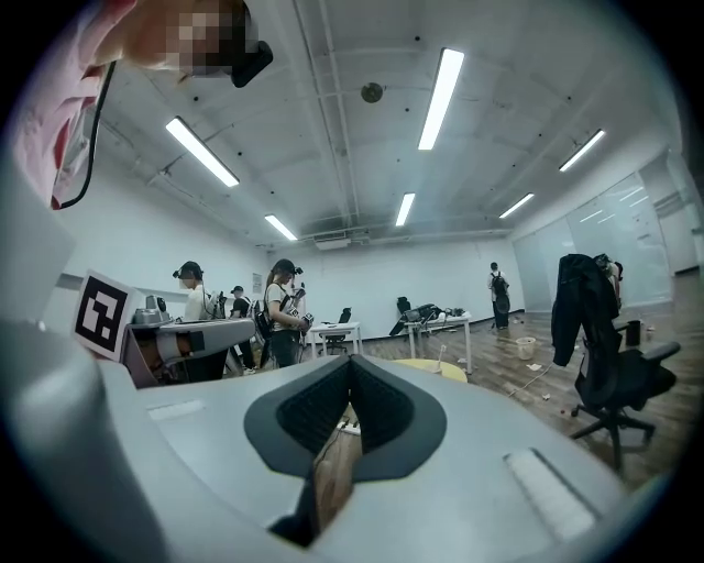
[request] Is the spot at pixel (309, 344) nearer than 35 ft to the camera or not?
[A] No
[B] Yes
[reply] [B]
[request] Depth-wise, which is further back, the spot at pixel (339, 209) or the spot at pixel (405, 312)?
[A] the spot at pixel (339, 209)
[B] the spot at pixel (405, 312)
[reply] [A]
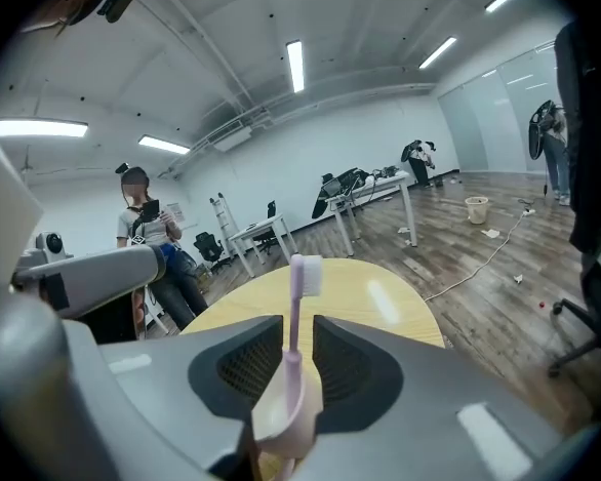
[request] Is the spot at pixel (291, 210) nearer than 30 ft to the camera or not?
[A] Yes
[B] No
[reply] [A]
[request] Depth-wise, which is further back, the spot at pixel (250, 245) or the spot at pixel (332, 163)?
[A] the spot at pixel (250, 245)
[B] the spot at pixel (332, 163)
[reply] [A]
